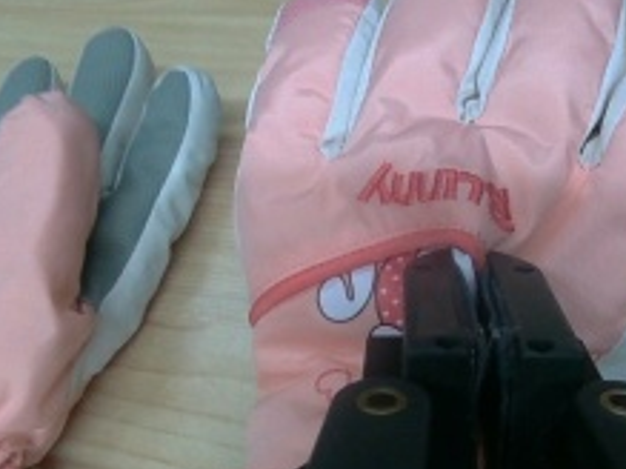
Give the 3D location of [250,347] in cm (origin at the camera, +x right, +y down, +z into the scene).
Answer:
(-1.9, 3.6, 20.1)

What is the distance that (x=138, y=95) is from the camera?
0.23 metres

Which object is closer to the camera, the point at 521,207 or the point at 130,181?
the point at 521,207

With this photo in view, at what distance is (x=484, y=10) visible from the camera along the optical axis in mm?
143

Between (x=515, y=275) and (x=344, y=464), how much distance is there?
47 millimetres

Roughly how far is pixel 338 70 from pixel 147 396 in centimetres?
11.7

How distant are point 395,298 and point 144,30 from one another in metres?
0.22

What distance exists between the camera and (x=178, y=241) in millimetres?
227

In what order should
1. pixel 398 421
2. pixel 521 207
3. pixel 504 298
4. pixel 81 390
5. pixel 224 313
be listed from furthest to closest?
pixel 224 313
pixel 81 390
pixel 521 207
pixel 504 298
pixel 398 421

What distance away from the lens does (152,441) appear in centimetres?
19.0

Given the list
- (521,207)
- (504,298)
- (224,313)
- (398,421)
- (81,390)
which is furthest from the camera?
(224,313)

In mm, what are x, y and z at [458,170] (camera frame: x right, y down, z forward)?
(28, -12, 117)

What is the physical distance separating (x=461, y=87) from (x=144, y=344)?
0.432 feet

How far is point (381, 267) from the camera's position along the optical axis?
0.12m

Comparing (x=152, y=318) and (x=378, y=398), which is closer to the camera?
(x=378, y=398)

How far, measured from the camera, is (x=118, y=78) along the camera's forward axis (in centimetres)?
23.1

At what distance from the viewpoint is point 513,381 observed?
0.07 m

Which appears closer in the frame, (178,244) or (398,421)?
(398,421)

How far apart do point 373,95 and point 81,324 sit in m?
0.10

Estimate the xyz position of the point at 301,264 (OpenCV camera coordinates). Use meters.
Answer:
(-0.002, 0.006, 0.131)

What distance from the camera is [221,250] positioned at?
8.74 inches

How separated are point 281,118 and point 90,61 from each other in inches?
4.81

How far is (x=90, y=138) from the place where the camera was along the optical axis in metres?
0.20
